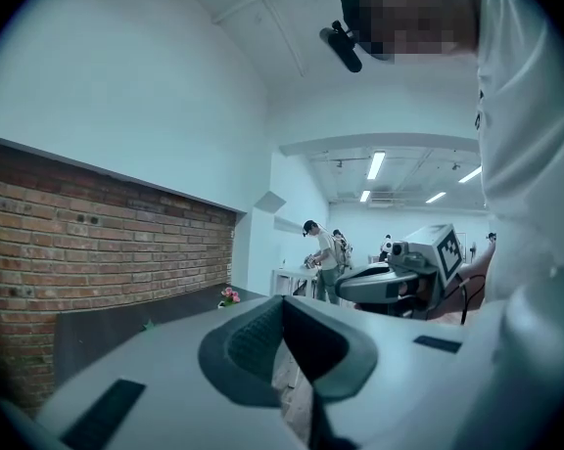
How far away does the point at (321, 274) sit from the point where this was shot, in cm? A rough figure will do.

Roughly 196 centimeters

Estimate how far from the lens the point at (246, 116) is. Answer in cm. A rough figure will do.

Roughly 121 centimeters

In three-dimensional space, how far apart are the point at (246, 116) and the point at (307, 208), in cm? A rough figure will do.

Roughly 221 centimeters

Is the point at (268, 122) less than 300 centimeters from the camera? (Y/N)

Y

From the camera, how far is the point at (368, 221), in cm? A rough figure will do.

Roughly 486 centimeters

If you stretched a string from the point at (268, 122) straight to the point at (407, 222), how long would it be, in cm? A rough figure will do.

Roughly 557 centimeters

